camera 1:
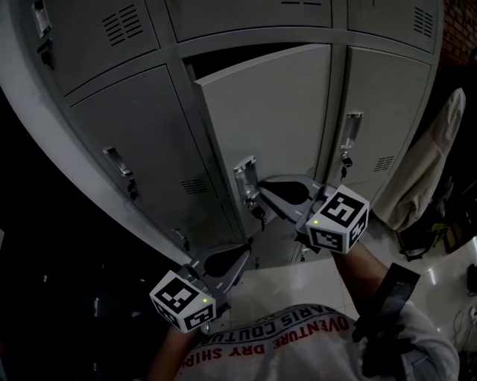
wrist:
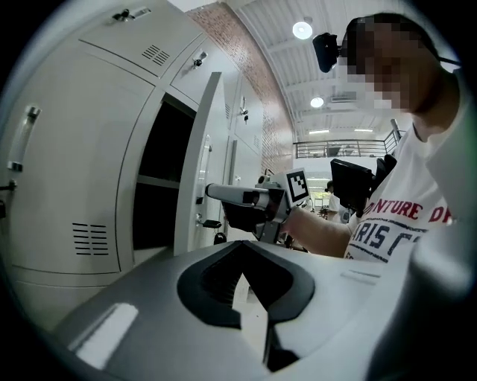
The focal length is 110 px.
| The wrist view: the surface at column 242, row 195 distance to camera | 17.6 centimetres. |
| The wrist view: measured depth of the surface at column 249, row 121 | 55.2 centimetres. |
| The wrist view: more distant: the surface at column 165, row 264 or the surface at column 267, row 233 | The surface at column 267, row 233. |
